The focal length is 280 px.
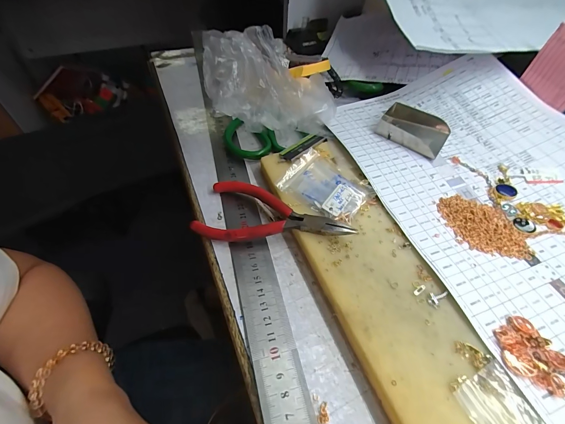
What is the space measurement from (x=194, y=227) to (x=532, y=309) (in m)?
0.24

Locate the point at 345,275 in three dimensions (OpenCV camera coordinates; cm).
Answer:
(4.4, 4.4, 19.3)

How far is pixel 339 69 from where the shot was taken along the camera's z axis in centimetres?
36.4

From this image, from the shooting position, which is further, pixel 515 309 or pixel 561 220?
pixel 561 220

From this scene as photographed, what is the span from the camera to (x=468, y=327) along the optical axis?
0.17 metres

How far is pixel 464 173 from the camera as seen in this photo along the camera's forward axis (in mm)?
251

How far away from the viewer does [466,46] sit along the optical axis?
28.2 centimetres

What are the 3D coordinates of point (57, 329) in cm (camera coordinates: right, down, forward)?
(-21.1, 11.0, 26.2)

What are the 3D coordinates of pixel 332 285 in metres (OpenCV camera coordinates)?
(0.034, 0.049, 0.189)

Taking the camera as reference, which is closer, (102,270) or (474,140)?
(474,140)

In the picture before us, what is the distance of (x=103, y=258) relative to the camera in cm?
105.8

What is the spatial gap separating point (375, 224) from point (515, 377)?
118mm

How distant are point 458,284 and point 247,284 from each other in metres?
0.14

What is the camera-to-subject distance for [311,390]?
16.4 centimetres

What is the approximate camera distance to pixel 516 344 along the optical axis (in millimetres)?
162

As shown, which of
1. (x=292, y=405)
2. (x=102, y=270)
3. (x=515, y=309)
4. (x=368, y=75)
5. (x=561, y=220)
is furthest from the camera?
(x=102, y=270)

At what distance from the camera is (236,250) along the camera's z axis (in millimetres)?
221

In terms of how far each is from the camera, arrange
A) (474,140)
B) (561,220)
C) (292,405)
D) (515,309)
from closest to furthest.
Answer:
(292,405)
(515,309)
(561,220)
(474,140)

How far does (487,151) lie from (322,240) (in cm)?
19.5

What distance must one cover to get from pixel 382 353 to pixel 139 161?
1.28m

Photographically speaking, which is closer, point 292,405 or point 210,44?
point 292,405

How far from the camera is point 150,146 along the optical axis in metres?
1.27

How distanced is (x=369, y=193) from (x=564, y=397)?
0.526ft
